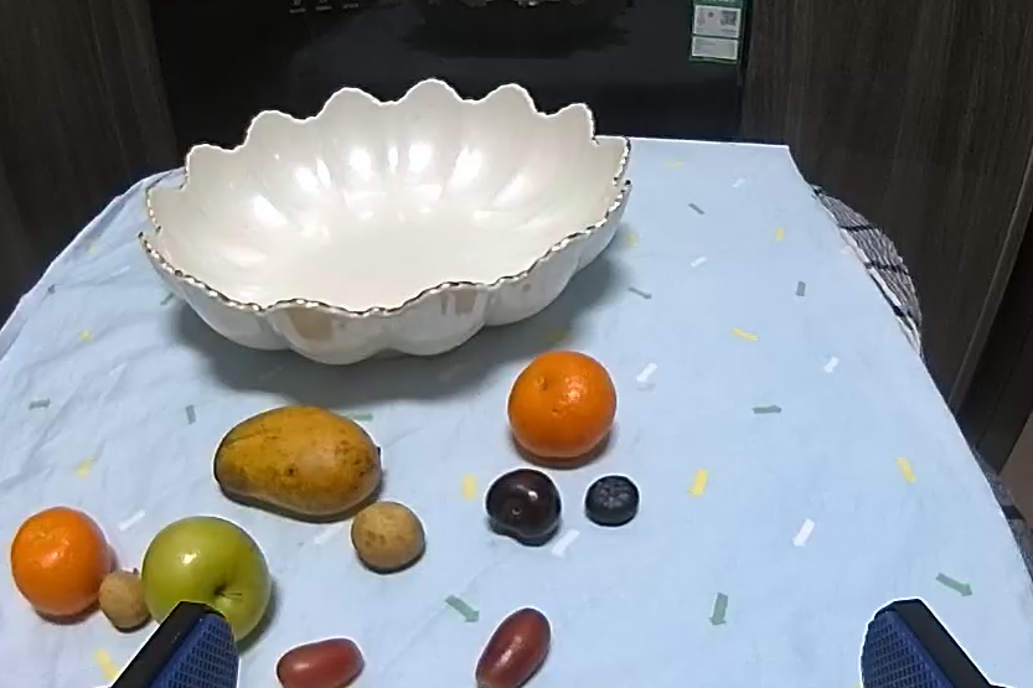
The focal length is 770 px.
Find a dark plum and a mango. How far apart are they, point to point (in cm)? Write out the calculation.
Dark plum: pixel (523, 505), depth ≈ 28.8 cm
Mango: pixel (298, 461), depth ≈ 29.1 cm
Difference in the image plane ≈ 9.1 cm
Depth difference = 29.1 − 28.8 = 0.3 cm
Total distance = √(difference in the image plane² + depth difference²) = √(9.1² + 0.3²) = 9.1 cm
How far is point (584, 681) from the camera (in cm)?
24.7
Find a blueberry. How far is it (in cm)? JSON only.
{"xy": [610, 498], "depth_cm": 30.0}
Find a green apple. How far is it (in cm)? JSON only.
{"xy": [207, 575], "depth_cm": 23.6}
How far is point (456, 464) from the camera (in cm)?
33.1
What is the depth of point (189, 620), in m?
0.097
